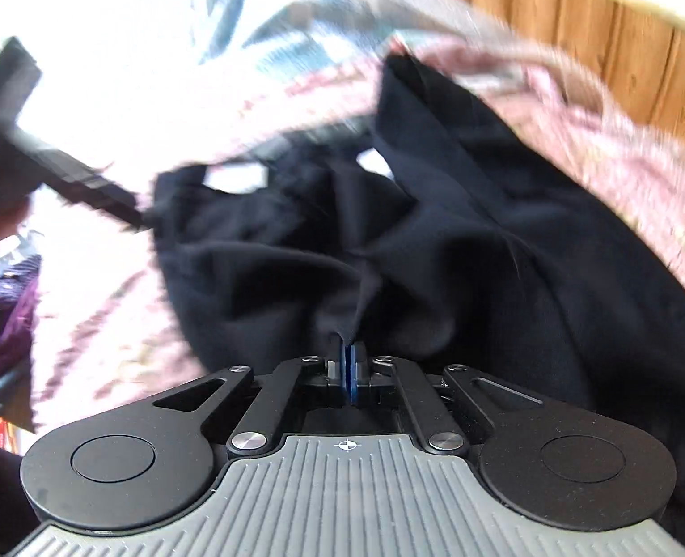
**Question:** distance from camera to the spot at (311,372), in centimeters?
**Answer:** Depth: 10 cm.

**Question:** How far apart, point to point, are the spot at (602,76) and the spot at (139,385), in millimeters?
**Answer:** The distance is about 635 mm.

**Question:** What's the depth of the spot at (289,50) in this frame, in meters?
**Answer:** 0.53 m or so.

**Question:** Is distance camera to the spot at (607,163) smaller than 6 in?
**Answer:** Nope.

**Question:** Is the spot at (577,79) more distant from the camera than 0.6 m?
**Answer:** Nope.

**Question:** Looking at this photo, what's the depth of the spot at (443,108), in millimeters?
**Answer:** Roughly 288 mm.

